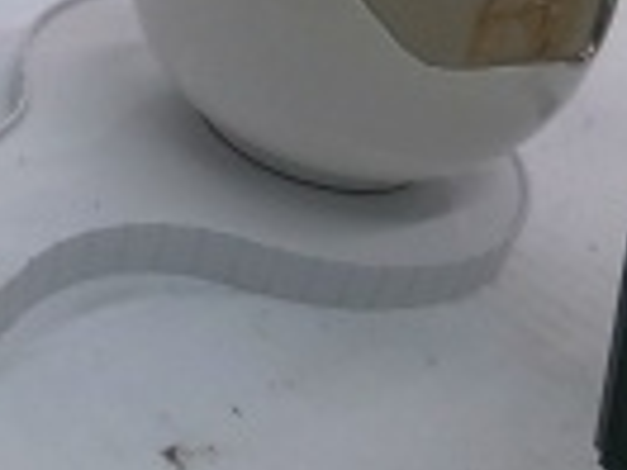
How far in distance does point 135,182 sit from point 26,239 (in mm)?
44

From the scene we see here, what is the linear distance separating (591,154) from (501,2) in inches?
5.00

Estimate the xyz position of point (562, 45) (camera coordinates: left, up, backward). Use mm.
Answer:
(-69, 53, -306)

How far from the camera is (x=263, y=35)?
256mm

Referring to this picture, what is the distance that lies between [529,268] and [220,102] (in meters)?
0.118

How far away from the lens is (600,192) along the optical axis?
1.305ft

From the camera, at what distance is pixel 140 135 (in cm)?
29.8

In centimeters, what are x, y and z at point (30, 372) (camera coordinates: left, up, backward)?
(6.4, -3.1, -22.5)

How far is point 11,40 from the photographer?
0.332 m

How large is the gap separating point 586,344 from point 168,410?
136mm

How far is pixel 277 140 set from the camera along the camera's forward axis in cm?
27.9

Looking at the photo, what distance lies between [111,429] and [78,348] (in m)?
0.025

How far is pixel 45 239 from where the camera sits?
24.3cm

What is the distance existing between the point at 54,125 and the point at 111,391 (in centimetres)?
9.5

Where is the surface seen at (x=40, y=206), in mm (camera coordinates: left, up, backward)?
(69, 7, -255)

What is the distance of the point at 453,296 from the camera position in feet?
1.001

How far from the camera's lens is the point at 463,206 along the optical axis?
326 mm

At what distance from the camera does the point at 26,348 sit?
0.230 metres
